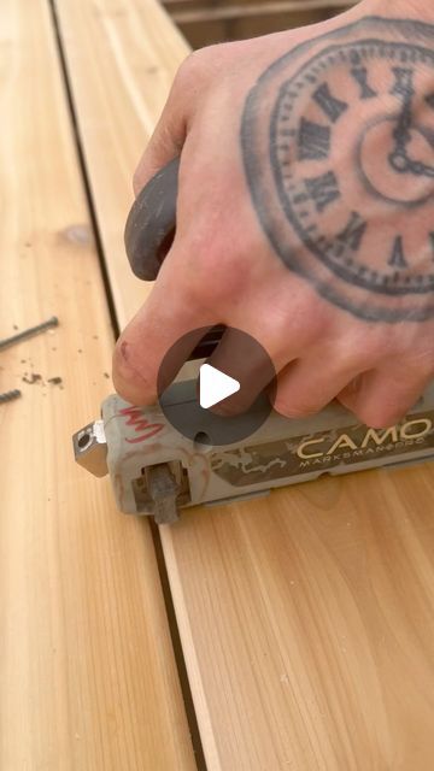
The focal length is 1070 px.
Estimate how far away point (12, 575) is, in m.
0.479
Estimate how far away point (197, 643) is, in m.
0.454
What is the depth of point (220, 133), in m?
0.430
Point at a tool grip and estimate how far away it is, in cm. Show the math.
Pixel: (160, 237)
Edge pixels: (146, 184), (192, 358)
Size in the image = sqrt((192 - 146)^2 + (358 - 184)^2) = 180 px
Physical size: about 7.5 cm
Distance from the camera = focal length * physical size / size in the image = 1070 * 7.5 / 180 = 44.6 cm
